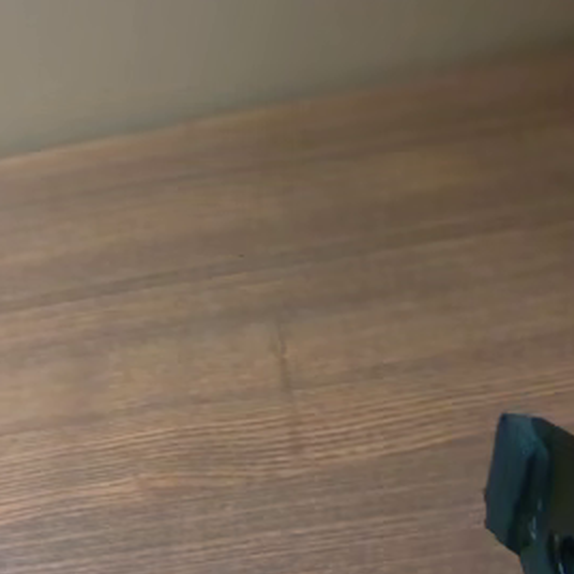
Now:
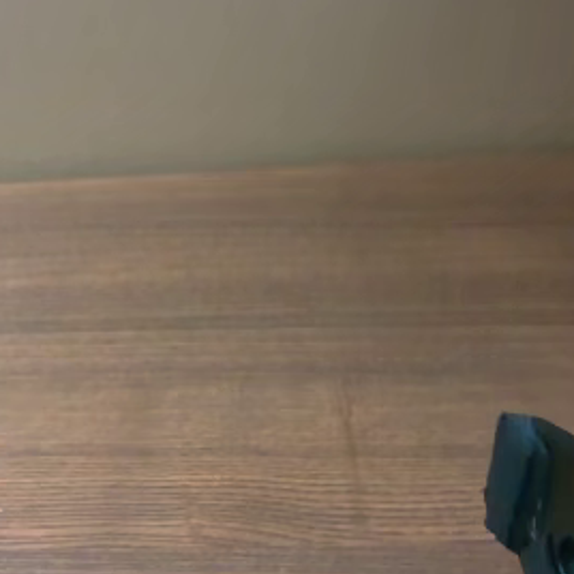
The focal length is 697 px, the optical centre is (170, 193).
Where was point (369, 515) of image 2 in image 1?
[305, 443]
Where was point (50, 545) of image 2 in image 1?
[6, 521]
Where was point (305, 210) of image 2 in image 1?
[232, 158]
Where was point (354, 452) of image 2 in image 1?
[289, 387]
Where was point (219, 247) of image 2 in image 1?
[151, 206]
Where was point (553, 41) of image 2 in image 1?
out of view
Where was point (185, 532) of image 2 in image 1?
[134, 487]
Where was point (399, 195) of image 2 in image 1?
[322, 130]
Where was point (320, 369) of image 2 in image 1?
[254, 312]
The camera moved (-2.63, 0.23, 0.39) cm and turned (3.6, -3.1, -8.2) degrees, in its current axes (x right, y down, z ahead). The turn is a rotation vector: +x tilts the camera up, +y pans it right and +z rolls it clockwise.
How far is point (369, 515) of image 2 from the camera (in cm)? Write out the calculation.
In image 1: (305, 443)
Lens distortion: small
Without the rotation = (305, 443) rotated by (-3.6, 3.1, 8.2) degrees = (307, 517)
Disparity in x = 307 - 369 = -62 px
Pixels from centre = 307 - 170 = 137 px
Depth = (focal length * move right - pixels from centre * move ahead) / disparity = (697 * (-2.63) - 137 * 0.39) / (-62) = (-1833.11 - 53.43) / (-62) = -1886.54 / (-62) = 30.4 cm
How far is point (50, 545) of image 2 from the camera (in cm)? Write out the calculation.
In image 1: (6, 521)
Lens distortion: small
Without the rotation = (6, 521) rotated by (-3.6, 3.1, 8.2) degrees = (-8, 546)
Disparity in x = -8 - 50 = -58 px
Pixels from centre = -8 - 170 = -178 px
Depth = (focal length * move right - pixels from centre * move ahead) / disparity = (697 * (-2.63) - (-178) * 0.39) / (-58) = (-1833.11 - (-69.42)) / (-58) = -1763.69 / (-58) = 30.4 cm
